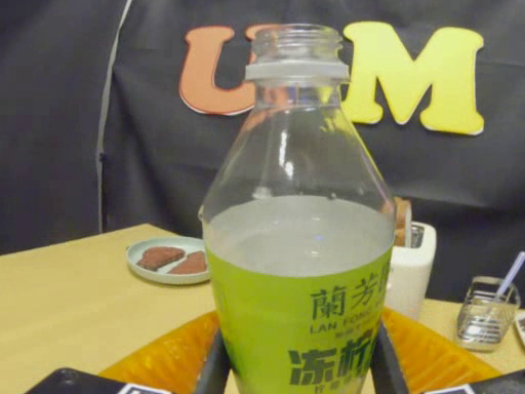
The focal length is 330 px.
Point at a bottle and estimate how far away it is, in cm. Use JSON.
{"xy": [297, 211], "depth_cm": 8.7}
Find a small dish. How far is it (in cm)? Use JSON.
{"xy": [193, 245], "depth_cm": 66.3}
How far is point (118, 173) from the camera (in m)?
0.893
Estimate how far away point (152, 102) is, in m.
0.836
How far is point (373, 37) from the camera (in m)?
0.684
